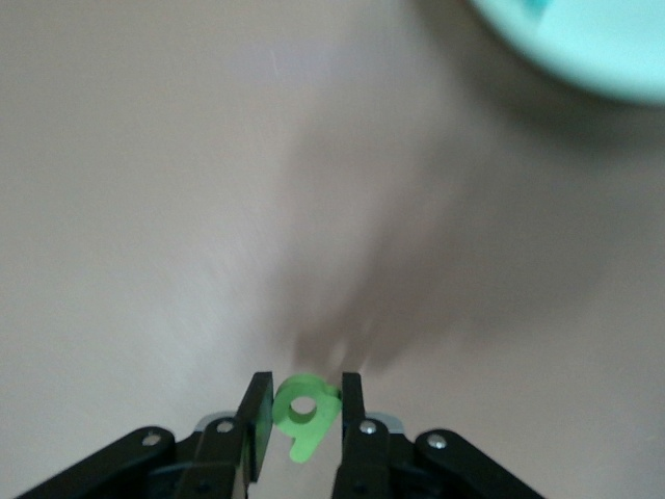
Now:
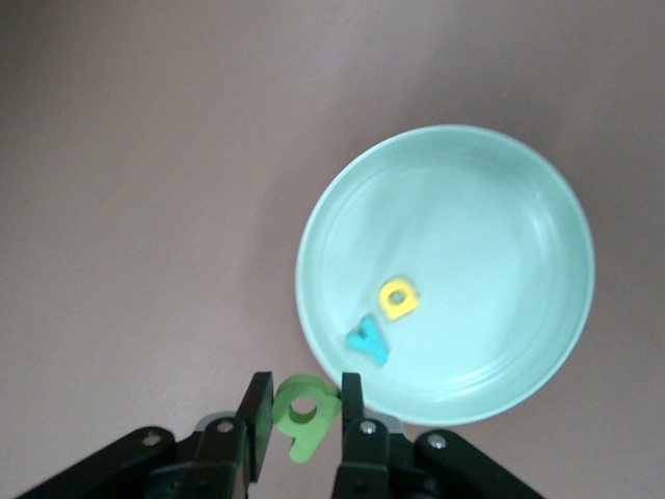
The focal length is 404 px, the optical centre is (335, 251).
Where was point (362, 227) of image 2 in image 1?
out of view
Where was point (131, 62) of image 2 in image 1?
out of view
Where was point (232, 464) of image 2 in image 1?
on the gripper
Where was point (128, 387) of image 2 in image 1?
[99, 35]
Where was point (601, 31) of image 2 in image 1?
out of view
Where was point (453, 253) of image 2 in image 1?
out of view
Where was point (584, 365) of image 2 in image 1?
out of view
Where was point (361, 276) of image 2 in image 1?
out of view
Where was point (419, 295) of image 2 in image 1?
out of view
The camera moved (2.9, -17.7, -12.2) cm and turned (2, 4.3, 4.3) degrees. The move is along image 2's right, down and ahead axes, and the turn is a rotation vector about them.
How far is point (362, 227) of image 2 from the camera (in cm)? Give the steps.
Match in image 1: out of view, so can't triangulate
Estimated depth ≈ 27.8 cm
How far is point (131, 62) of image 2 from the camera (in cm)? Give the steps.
Match in image 1: out of view, so can't triangulate
Estimated depth ≈ 26.9 cm
